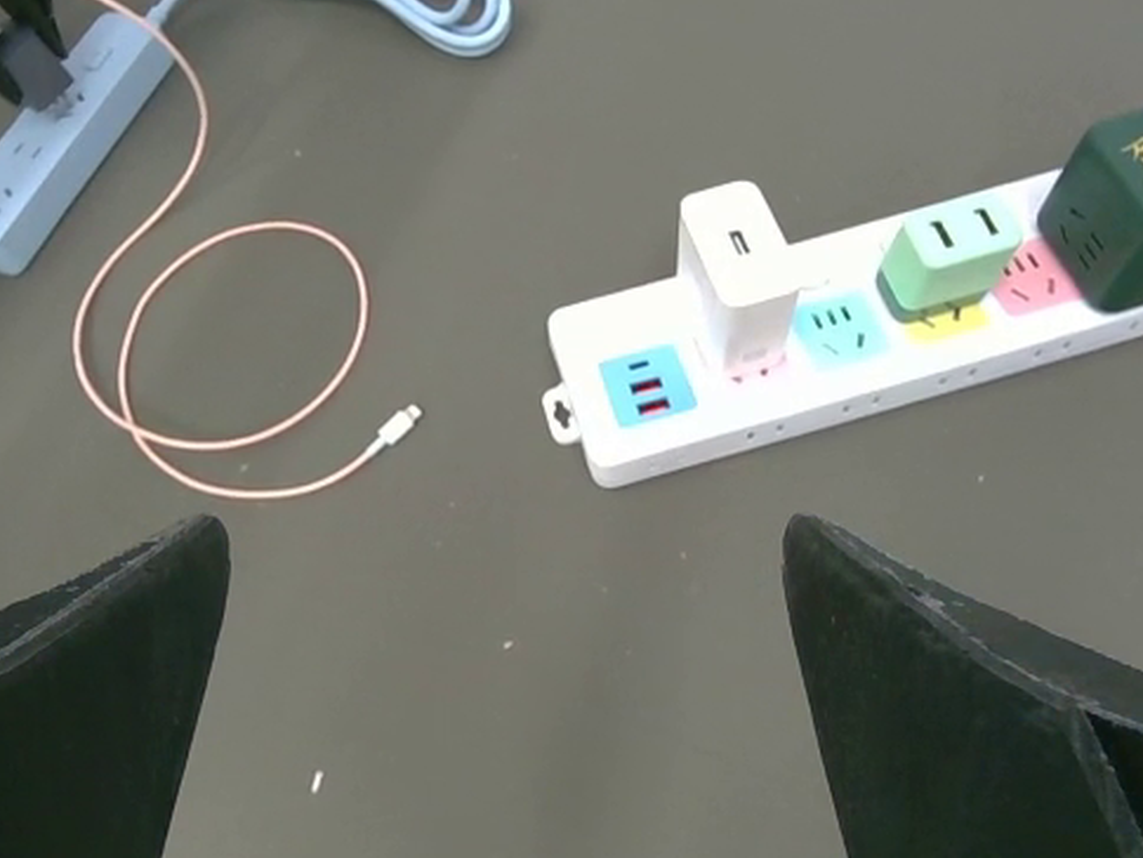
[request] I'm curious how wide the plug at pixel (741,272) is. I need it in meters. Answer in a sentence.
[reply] Edge to edge, the plug at pixel (741,272) spans 0.039 meters.
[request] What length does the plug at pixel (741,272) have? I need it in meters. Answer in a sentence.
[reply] The overall length of the plug at pixel (741,272) works out to 0.075 meters.
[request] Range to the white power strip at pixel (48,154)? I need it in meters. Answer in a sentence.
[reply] Looking through the camera, the white power strip at pixel (48,154) is about 0.494 meters away.
